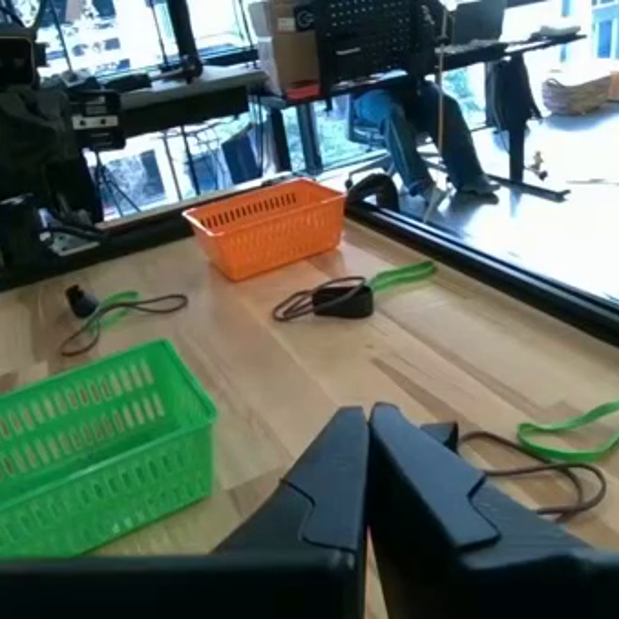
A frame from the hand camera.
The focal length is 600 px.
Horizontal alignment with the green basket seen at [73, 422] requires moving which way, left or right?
Pretty sure it's left.
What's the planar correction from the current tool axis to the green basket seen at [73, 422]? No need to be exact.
It's 17 centimeters left and 13 centimeters down.
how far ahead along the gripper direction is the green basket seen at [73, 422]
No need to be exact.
It's 24 centimeters.
